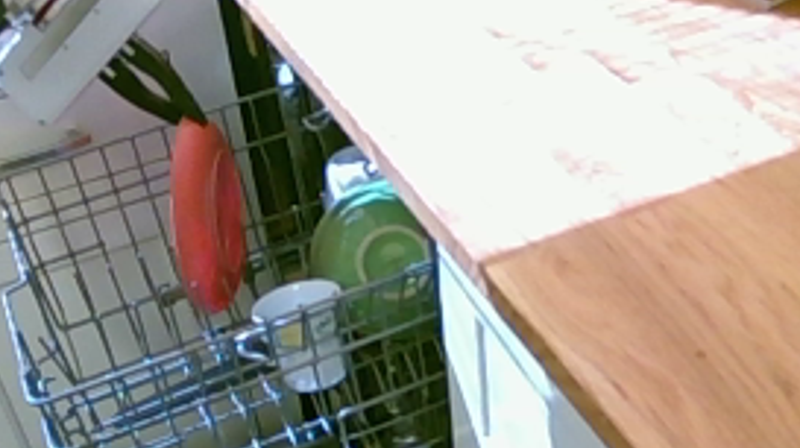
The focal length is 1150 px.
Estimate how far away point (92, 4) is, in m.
1.012
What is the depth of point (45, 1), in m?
0.998
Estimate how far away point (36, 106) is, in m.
1.051
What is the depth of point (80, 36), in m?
1.022
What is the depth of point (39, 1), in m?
0.998
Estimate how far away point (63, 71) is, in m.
1.036
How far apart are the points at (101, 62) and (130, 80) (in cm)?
3.0
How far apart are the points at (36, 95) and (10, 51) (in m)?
0.044
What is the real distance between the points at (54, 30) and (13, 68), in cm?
5.3
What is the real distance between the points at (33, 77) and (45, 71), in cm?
1.3
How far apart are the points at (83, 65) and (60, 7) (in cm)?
5.4
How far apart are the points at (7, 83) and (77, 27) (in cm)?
8.7
